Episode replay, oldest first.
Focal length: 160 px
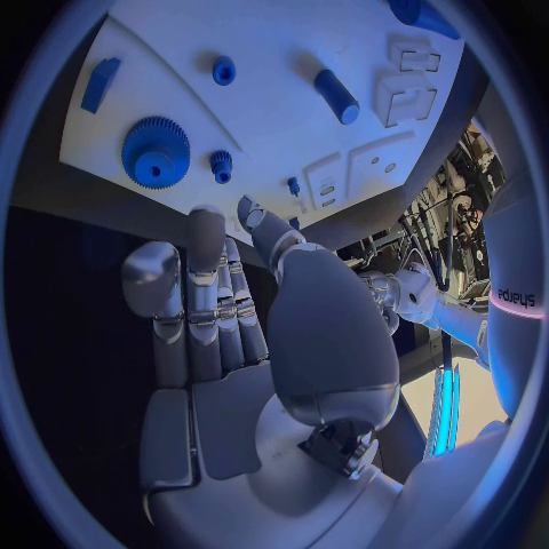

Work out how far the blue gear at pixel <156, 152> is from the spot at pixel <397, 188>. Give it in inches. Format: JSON {"estimate_in": 17.5}
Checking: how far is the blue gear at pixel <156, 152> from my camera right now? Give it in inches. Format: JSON {"estimate_in": 3.2}
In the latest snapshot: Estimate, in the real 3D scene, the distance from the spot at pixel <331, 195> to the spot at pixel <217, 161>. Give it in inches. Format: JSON {"estimate_in": 7.4}
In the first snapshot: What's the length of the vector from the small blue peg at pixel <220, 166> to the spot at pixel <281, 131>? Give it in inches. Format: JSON {"estimate_in": 2.5}
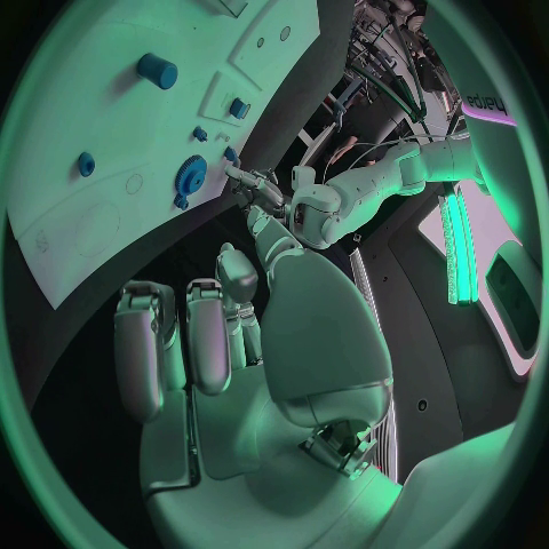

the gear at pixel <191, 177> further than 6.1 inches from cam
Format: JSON {"estimate": true}
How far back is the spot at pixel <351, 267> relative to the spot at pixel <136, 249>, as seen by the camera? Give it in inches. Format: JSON {"estimate_in": 84.6}
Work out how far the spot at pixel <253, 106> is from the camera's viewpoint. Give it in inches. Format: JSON {"estimate_in": 8.4}
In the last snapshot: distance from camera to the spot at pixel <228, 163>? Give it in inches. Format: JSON {"estimate_in": 11.7}
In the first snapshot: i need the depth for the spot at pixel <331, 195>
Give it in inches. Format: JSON {"estimate_in": 9.2}
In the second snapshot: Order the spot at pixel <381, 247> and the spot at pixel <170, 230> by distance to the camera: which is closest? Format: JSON {"estimate": "spot at pixel <170, 230>"}
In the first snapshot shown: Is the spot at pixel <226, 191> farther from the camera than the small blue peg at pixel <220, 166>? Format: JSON {"estimate": true}
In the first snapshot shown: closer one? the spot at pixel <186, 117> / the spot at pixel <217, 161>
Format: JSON {"estimate": "spot at pixel <186, 117>"}
